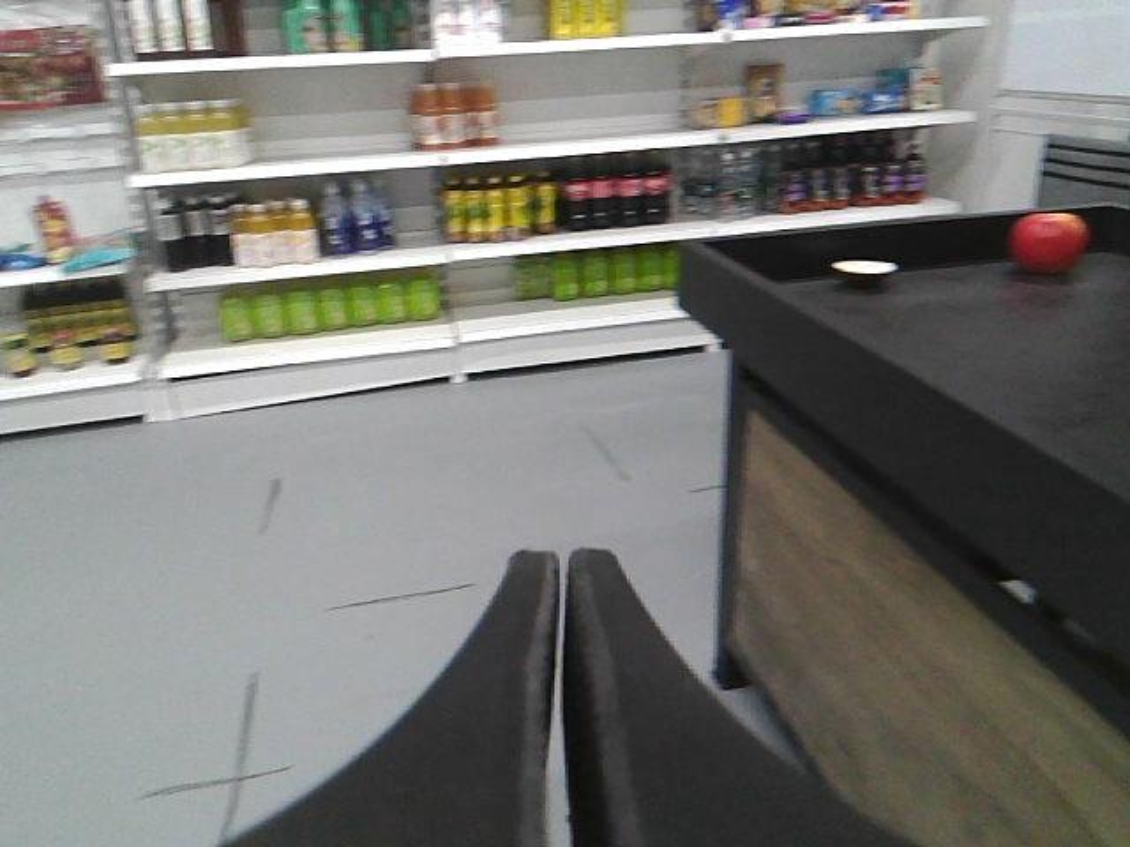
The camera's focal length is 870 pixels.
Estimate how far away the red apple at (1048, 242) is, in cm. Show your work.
True size ≈ 8.4 cm
Opposite edges: (1048, 212), (1048, 272)
Apparent size = 272 − 212 = 60 px
Depth = focal length × true size ÷ apparent size = 870 × 8.4 ÷ 60 = 121.8 cm
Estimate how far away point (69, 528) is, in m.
2.100
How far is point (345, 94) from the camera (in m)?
2.843
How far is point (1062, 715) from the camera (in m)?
0.697
